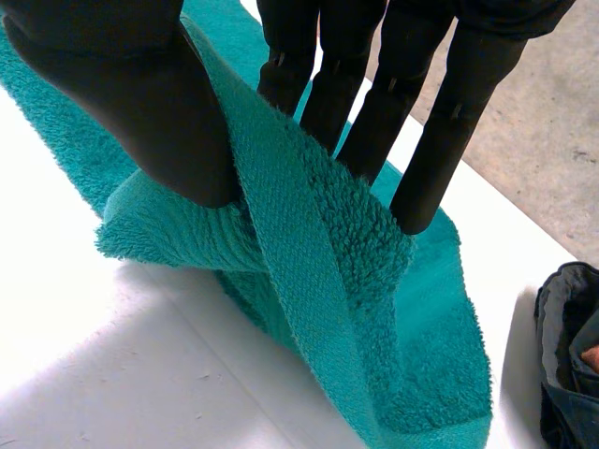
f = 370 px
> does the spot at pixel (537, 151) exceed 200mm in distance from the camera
Yep
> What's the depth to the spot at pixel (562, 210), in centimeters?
Roughly 53.9cm
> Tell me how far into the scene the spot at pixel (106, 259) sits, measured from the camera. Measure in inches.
Roughly 6.4in
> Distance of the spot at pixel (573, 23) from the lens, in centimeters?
Roughly 46.7cm
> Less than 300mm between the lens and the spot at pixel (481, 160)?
Nope
